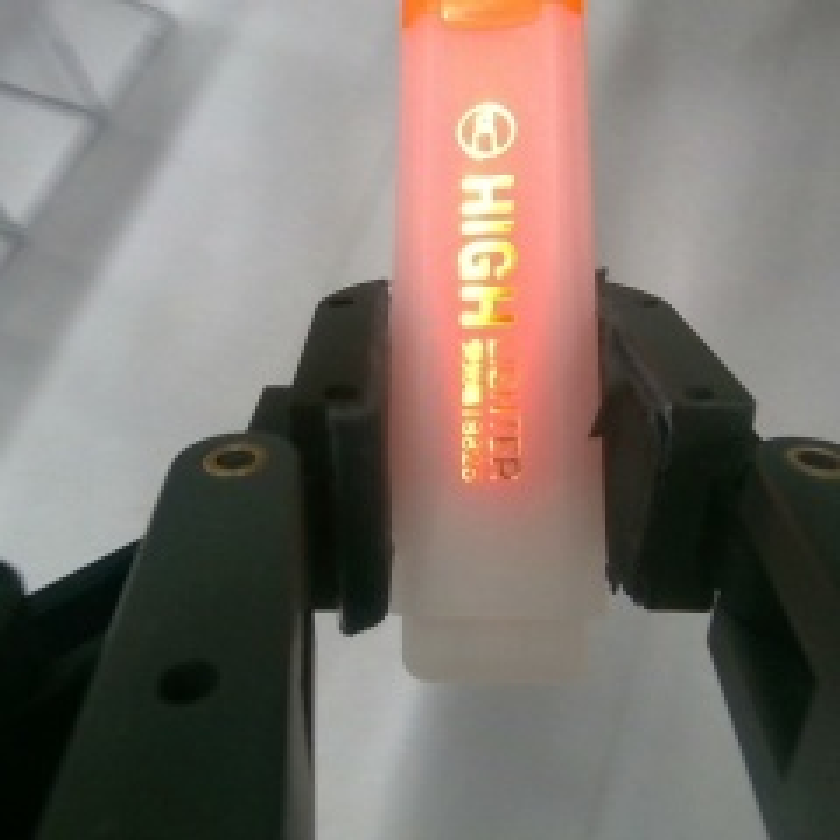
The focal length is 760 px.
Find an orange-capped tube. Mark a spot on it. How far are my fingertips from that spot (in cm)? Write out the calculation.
Where the fingertips would meet: pixel (467, 387), depth ≈ 10.8 cm
Orange-capped tube: pixel (498, 505), depth ≈ 8.1 cm
Forward = object depth − fingertip depth = 8.1 − 10.8 = -2.7 cm
Right of the fingertips ≈ 0.2 cm
Down from the fingertips ≈ 1.4 cm
Distance = √(forward² + right² + down²) = √((-2.7)² + 0.2² + 1.4²) = 3.0 cm
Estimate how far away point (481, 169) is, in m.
0.083
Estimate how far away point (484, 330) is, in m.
0.081
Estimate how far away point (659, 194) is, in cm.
19.5
